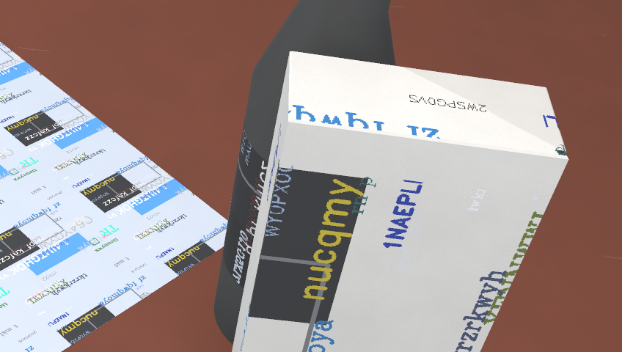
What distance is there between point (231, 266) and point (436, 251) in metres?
0.118

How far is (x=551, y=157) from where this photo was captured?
319mm

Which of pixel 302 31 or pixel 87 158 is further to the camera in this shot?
pixel 87 158

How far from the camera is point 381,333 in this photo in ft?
1.243

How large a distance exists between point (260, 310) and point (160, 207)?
0.164 meters

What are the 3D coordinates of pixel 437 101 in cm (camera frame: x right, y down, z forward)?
(4.3, -2.5, 33.0)

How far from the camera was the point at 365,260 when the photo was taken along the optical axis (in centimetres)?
35.2

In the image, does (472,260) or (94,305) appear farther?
(94,305)

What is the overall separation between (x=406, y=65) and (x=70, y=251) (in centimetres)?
27.7

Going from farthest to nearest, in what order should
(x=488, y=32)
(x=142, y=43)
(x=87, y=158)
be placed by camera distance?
(x=488, y=32) → (x=142, y=43) → (x=87, y=158)

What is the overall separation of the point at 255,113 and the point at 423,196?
3.27 inches

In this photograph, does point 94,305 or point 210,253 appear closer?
point 94,305

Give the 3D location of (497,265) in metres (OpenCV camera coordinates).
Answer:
(0.068, 0.033, 0.354)

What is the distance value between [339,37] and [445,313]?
0.112m

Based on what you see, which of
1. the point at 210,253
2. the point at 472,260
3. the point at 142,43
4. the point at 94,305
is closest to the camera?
the point at 472,260

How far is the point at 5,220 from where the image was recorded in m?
0.491

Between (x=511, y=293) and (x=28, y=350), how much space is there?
0.246m

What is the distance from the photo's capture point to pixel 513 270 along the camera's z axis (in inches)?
14.00

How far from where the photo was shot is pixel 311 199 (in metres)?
0.331

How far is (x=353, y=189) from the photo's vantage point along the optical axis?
12.93 inches

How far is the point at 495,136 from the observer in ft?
1.053

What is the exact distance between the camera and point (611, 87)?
0.682m

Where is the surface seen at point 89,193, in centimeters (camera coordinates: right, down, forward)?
(-11.7, 0.9, 51.5)
